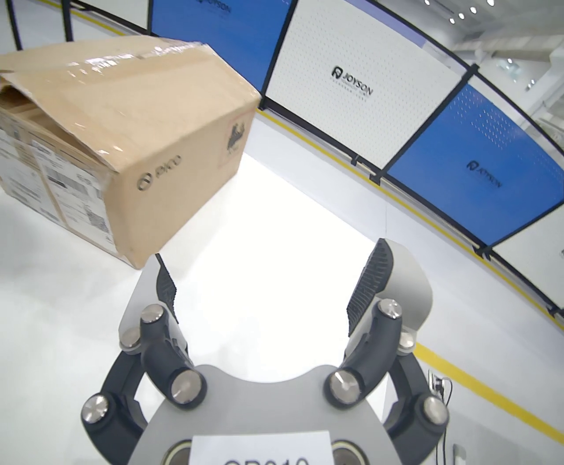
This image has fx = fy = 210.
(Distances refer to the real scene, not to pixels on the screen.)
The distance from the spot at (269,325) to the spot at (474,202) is 269.2 centimetres.
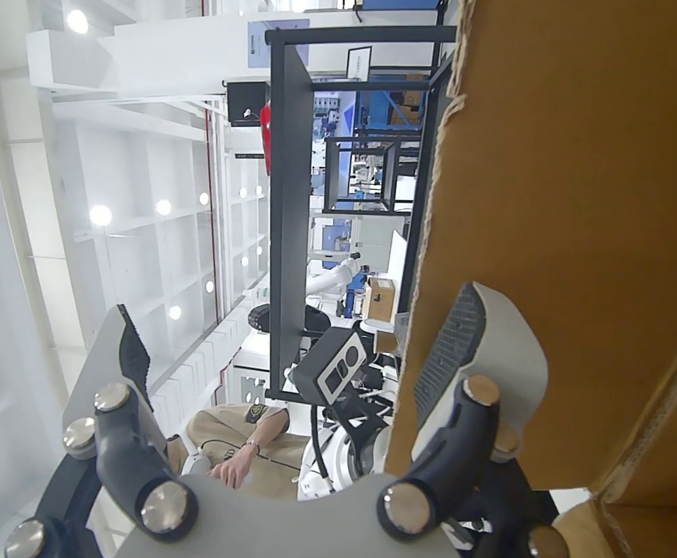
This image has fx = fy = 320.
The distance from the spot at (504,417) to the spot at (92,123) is 483.6 centimetres.
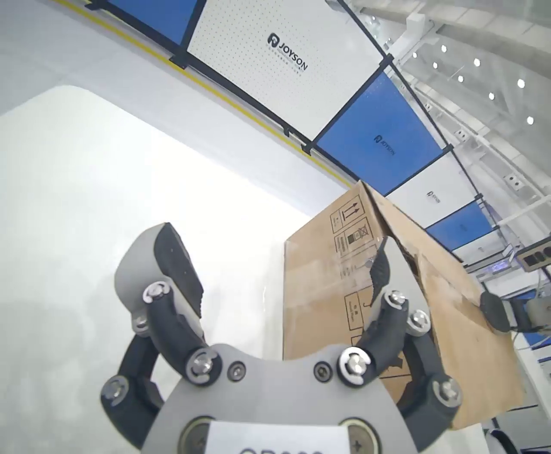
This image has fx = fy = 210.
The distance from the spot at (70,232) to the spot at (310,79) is 224.2 centimetres.
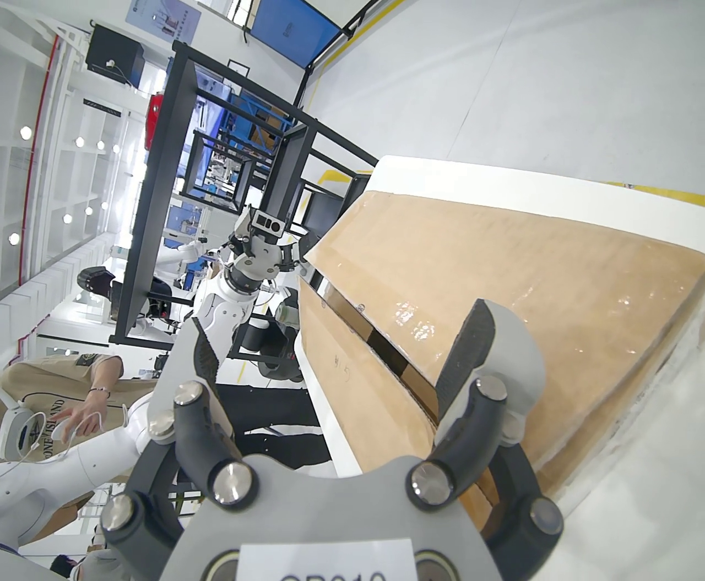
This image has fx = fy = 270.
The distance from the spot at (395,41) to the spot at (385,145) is 101.9 centimetres.
